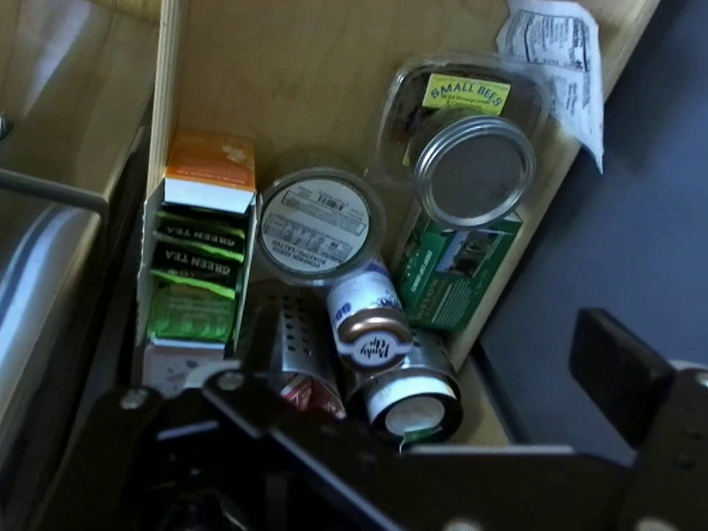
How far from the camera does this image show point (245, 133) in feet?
1.551

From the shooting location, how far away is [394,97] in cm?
41.9

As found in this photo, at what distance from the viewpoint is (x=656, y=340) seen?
0.371m

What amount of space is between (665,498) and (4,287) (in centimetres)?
33.3

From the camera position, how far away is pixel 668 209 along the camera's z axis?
0.379 metres

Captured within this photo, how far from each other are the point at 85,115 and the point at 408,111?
1.044 ft

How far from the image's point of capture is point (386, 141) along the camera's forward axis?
0.439 metres

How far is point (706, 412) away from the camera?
103mm

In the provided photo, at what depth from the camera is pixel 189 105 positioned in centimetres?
45.0

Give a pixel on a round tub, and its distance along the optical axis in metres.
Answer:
[317,225], 0.451 metres

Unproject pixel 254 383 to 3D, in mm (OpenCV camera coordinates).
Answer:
(-21, 25, 114)

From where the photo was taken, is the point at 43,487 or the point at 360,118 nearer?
the point at 43,487

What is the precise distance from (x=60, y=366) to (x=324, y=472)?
0.996 ft

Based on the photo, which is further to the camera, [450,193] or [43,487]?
[450,193]

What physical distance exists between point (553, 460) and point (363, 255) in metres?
0.383

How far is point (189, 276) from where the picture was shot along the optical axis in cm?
40.1

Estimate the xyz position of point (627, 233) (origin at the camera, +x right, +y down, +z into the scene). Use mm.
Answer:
(199, -23, 408)

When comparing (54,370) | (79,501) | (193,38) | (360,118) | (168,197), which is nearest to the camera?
(79,501)

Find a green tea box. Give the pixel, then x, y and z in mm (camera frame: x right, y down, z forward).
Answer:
[198, 257], at (-116, -6, 394)
